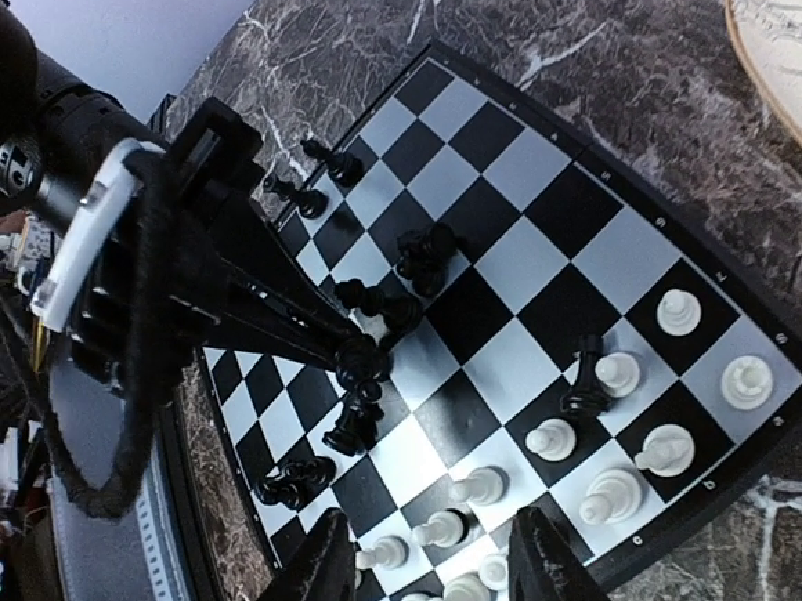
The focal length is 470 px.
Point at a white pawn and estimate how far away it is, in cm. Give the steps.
Location: (551, 440)
Edges: (538, 455), (568, 424)
Span in the image = sqrt((568 - 538)**2 + (455 - 424)**2) = 43 px
Physical span ~ 1.6 cm
Distance = focal length * physical span / span in the image = 470 * 1.6 / 43 = 17.5 cm
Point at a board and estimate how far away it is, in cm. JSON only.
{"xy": [573, 250], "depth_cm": 18.4}
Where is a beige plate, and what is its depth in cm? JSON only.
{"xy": [788, 22], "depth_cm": 14.9}
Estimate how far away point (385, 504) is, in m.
0.201
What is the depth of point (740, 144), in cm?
16.7
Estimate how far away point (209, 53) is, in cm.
61.1
